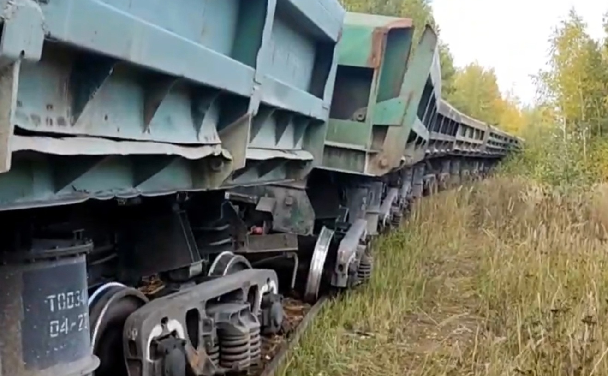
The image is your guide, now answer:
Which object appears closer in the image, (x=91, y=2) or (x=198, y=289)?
(x=91, y=2)

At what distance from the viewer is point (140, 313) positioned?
3127mm

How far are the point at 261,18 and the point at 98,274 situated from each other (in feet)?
4.37

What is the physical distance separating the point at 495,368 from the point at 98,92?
2950 millimetres

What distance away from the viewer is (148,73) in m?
2.31

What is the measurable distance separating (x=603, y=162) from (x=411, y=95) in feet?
59.5

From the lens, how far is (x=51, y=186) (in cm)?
202

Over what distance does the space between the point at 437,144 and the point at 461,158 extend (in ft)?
23.2

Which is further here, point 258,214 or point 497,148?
point 497,148

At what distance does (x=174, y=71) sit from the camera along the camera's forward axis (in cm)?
240

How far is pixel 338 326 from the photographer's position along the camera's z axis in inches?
211

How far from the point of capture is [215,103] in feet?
10.0

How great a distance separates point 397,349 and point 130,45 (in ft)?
11.4

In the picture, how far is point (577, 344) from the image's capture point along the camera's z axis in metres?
4.39

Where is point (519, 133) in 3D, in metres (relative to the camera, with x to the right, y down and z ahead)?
(12.91, -3.29, 48.50)

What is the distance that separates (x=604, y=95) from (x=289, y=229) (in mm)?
30649

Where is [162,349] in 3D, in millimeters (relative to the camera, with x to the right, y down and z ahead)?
(-576, 656, 3165)

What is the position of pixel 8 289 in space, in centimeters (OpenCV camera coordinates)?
(-87, 30, 227)

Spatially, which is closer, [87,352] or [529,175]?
[87,352]

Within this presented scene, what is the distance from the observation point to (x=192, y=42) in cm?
260

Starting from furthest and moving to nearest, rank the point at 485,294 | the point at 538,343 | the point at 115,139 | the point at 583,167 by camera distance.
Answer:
1. the point at 583,167
2. the point at 485,294
3. the point at 538,343
4. the point at 115,139

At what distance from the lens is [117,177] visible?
244cm

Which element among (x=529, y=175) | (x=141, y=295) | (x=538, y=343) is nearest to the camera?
(x=141, y=295)
